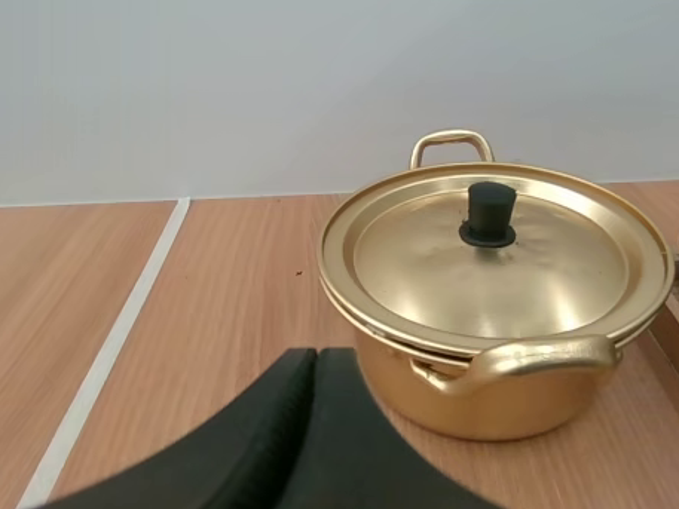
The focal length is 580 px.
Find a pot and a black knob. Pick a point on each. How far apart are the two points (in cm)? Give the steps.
Pot: at (494, 285), depth ≈ 25.6 cm
Black knob: at (488, 227), depth ≈ 27.5 cm
Offset across the image ≈ 2.6 cm
Depth offset = 27.5 - 25.6 = 1.9 cm
Distance = sqrt(offset across the image^2 + depth offset^2) = sqrt(2.6^2 + 1.9^2) = 3.2 cm
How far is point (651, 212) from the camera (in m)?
0.46
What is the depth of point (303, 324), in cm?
35.2
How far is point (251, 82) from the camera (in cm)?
44.4
